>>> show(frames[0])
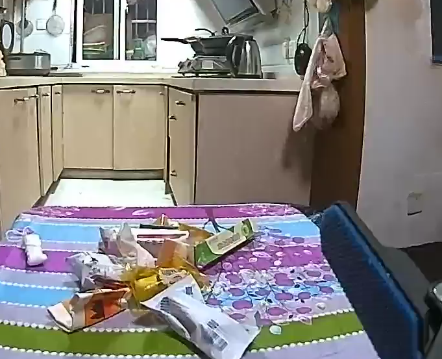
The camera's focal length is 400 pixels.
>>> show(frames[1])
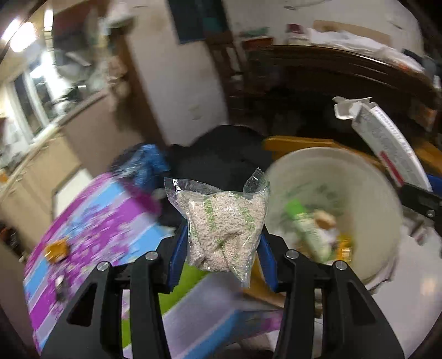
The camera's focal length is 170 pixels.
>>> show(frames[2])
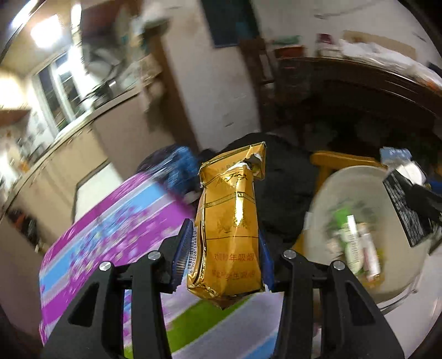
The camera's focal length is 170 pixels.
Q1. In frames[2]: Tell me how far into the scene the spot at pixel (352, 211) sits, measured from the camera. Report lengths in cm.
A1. The spot at pixel (352, 211) sits about 33.2 centimetres away.

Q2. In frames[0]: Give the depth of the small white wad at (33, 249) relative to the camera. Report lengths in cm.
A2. Around 57.8 centimetres.

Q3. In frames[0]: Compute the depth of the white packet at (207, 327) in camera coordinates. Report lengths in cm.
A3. 41.1 centimetres or so.

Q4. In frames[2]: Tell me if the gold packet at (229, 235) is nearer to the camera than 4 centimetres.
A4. no

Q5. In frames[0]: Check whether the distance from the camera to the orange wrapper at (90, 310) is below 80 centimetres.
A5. yes

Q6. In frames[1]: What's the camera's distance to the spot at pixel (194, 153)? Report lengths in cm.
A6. 109.4 centimetres from the camera.

